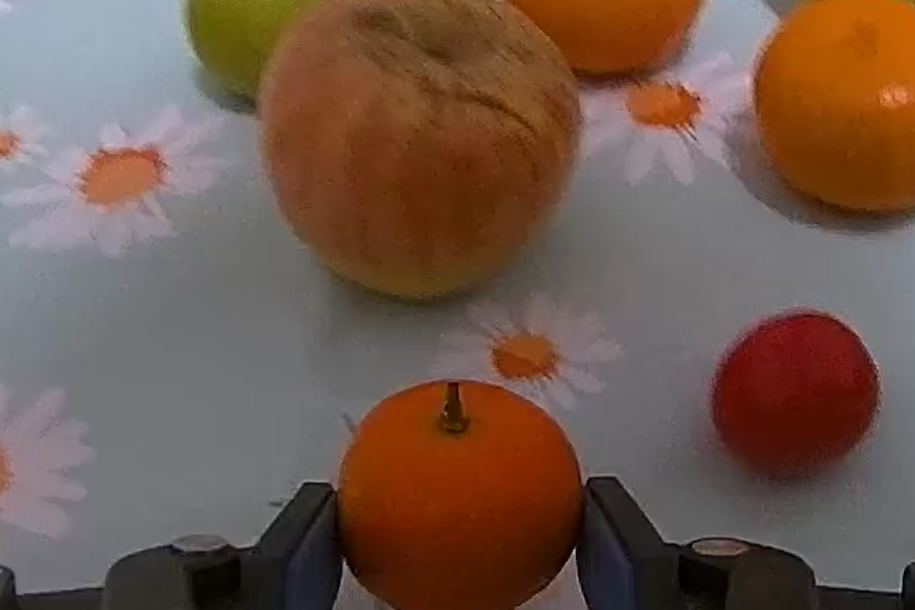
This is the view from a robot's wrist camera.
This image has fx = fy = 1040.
From where the picture was taken, the big blotchy reddish-yellow apple is about 7.7 inches away.
Comparing the small red round fruit and the small stemmed orange mandarin, the smaller distance from the camera belongs to the small stemmed orange mandarin.
The z-distance from the camera to the pale blue daisy-print cloth is 9.0 inches.
The small red round fruit has a width of 1.3 inches.
